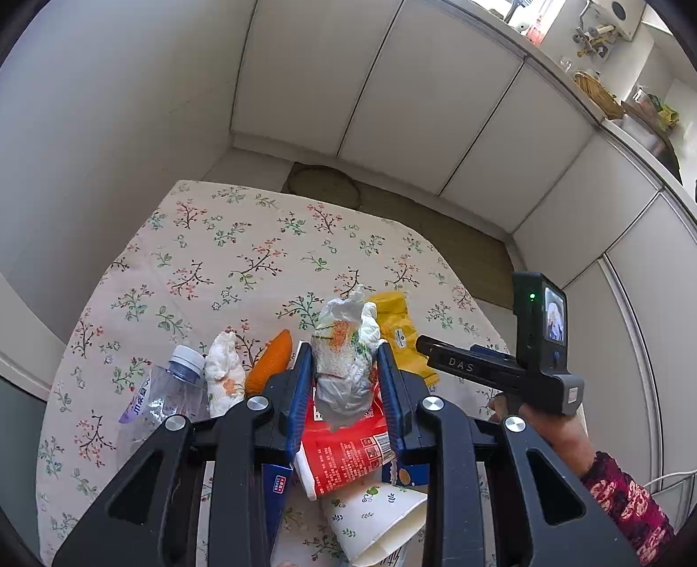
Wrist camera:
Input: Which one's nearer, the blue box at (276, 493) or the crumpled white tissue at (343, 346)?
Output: crumpled white tissue
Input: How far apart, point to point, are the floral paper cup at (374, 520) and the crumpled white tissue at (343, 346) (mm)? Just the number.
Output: 157
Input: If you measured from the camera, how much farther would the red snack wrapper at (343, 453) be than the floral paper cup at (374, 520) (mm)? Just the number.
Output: 42
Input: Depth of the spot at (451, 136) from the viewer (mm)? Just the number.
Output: 768
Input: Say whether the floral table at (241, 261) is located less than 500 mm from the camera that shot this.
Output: Yes
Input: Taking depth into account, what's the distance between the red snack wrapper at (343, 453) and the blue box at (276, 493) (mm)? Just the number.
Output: 64
